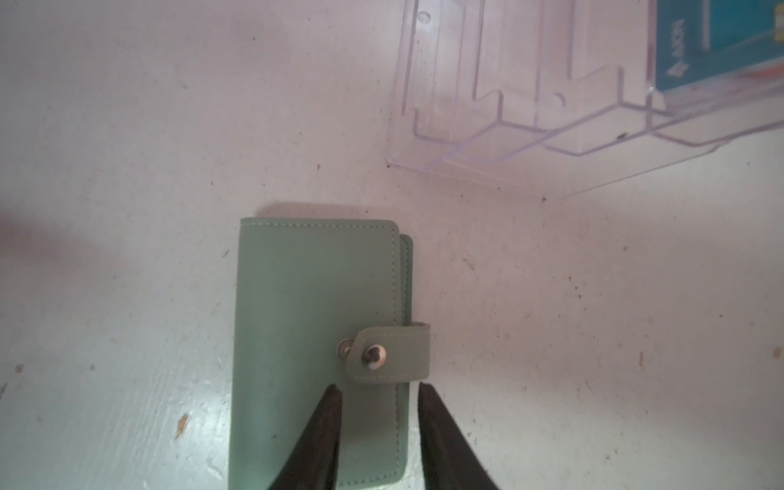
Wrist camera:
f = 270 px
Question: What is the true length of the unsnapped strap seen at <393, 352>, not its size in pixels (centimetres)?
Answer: 3.8 cm

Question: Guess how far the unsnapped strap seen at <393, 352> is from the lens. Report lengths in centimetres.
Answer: 11.6 cm

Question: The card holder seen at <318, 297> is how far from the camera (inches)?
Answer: 4.5 in

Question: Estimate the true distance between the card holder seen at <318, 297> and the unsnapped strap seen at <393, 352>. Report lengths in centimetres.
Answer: 3.8 cm

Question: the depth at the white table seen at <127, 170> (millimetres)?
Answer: 123 mm

